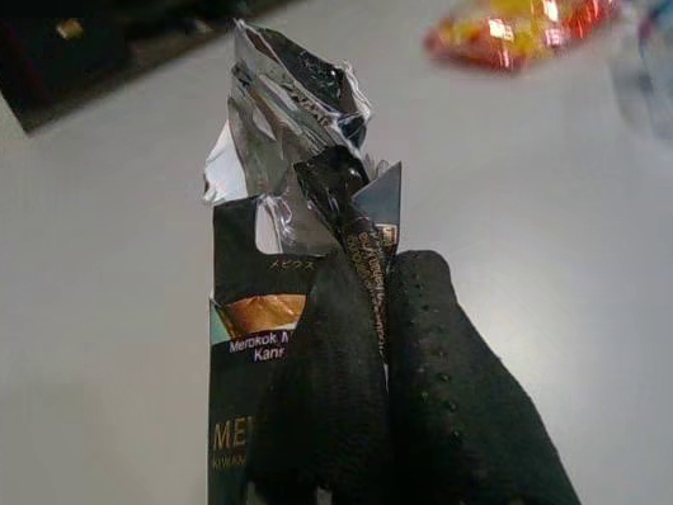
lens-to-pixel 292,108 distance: 11.7 centimeters
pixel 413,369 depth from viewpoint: 6.7 centimeters
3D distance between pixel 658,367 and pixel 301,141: 14.7 centimeters
